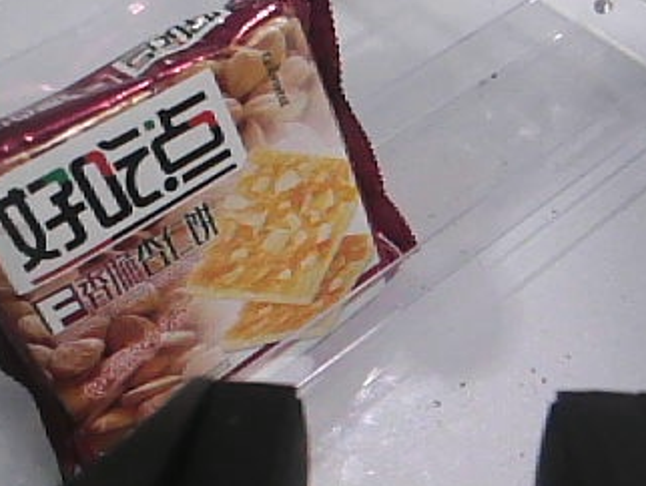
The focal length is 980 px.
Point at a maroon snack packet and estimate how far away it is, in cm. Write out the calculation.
Location: (179, 215)
Edge pixels: (89, 74), (248, 362)
Apparent span = sqrt((248 - 89)^2 + (362 - 74)^2) = 329 px
Actual span: about 11.2 cm
Distance = focal length * actual span / apparent span = 980 * 11.2 / 329 = 33.4 cm
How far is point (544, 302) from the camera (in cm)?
39.1
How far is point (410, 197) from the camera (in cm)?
42.8
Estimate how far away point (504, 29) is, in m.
0.499
